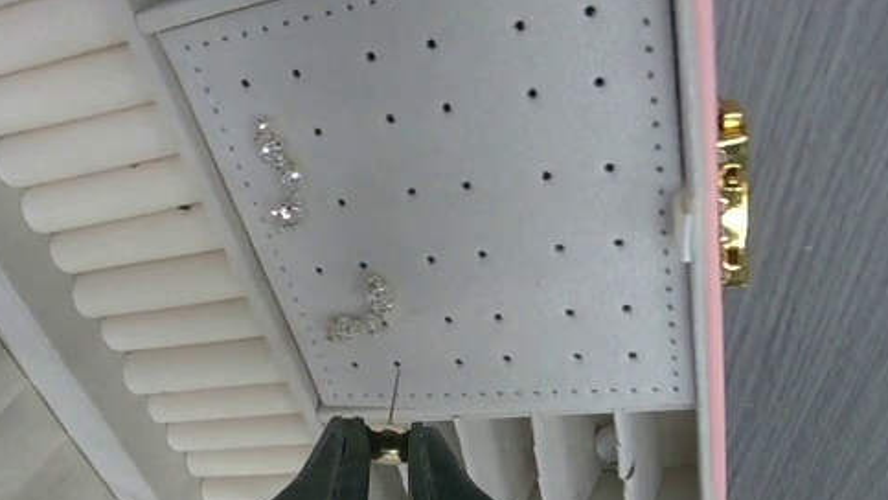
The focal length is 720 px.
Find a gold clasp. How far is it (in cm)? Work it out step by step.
Location: (734, 131)
Endpoints: (731, 101), (736, 285)
Apparent size = √((736 − 731)² + (285 − 101)²) = 184 px
Physical size ≈ 3.6 cm
Depth = focal length × physical size ÷ apparent size = 720 × 3.6 ÷ 184 = 14.1 cm
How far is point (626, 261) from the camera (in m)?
0.146
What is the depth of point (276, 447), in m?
0.226
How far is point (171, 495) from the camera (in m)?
0.238
